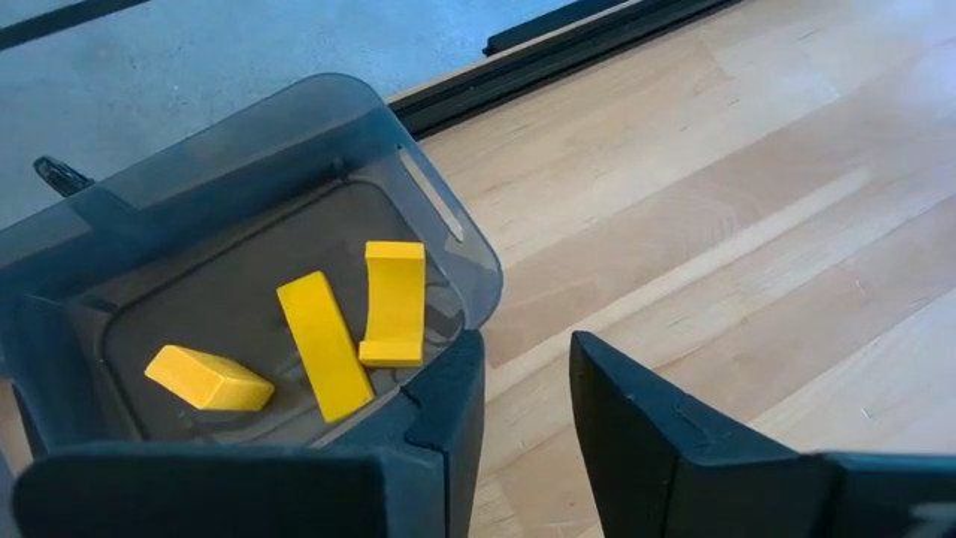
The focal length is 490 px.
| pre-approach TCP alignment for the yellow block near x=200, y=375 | 0.125m left, 0.050m down |
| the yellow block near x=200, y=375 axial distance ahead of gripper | 0.072m |
